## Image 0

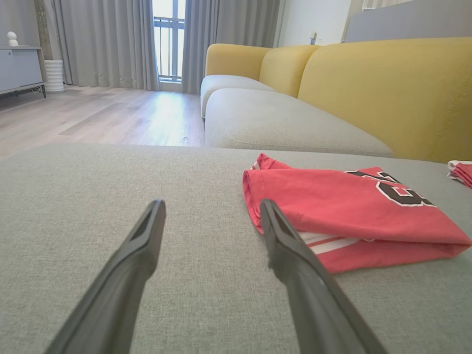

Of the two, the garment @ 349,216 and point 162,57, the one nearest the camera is the garment @ 349,216.
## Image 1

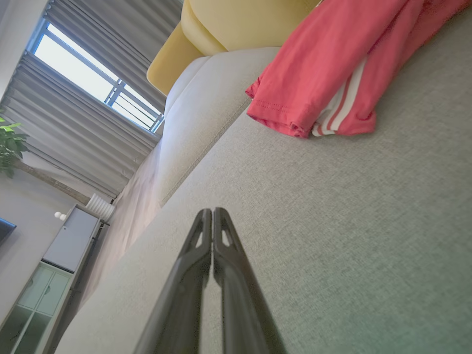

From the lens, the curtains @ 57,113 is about 128.3 in away.
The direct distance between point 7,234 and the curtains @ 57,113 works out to 74.9 in.
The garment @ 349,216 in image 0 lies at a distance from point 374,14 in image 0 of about 67.0 in.
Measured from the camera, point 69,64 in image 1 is 126.7 in away.
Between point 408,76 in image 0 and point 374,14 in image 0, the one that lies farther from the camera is point 374,14 in image 0.
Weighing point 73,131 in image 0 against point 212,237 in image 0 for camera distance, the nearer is point 212,237 in image 0.
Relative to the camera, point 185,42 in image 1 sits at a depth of 96.7 in.
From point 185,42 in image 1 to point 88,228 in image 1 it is 90.5 in.
